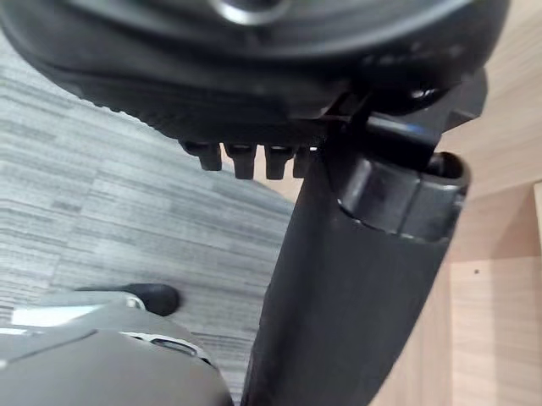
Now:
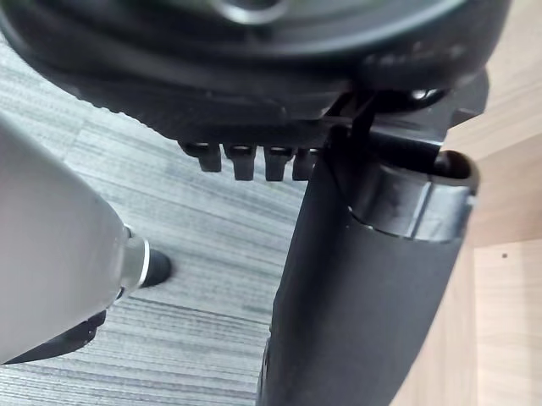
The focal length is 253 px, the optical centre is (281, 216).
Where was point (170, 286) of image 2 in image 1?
[179, 314]
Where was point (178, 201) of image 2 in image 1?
[183, 238]
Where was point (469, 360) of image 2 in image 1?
[445, 365]
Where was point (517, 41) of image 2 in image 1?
[459, 132]
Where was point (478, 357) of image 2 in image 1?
[453, 362]
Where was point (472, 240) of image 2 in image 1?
[448, 257]
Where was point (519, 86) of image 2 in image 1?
hidden
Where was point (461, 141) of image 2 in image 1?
hidden
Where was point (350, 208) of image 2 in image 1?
on the gripper
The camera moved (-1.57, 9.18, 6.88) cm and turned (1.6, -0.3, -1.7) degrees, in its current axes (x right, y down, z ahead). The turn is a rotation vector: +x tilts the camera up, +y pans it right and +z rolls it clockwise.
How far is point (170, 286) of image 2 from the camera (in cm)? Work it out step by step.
Match in image 1: (179, 314)
Lens distortion: small
Corrected for the turn = (179, 314) rotated by (-1.6, 0.3, 1.7) degrees = (176, 319)
Disparity in y = 319 - 286 = 33 px
Pixels from centre = 319 - 216 = 103 px
Depth = (focal length * move down - pixels from centre * move ahead) / disparity = (253 * 9.18 - 103 * 6.88) / 33 = (2322.54 - 708.64) / 33 = 1613.9 / 33 = 48.9 cm
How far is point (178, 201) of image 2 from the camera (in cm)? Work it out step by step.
Match in image 1: (183, 238)
Lens distortion: small
Corrected for the turn = (183, 238) rotated by (-1.6, 0.3, 1.7) degrees = (184, 242)
Disparity in y = 242 - 201 = 41 px
Pixels from centre = 242 - 216 = 26 px
Depth = (focal length * move down - pixels from centre * move ahead) / disparity = (253 * 9.18 - 26 * 6.88) / 41 = (2322.54 - 178.88) / 41 = 2143.66 / 41 = 52.3 cm
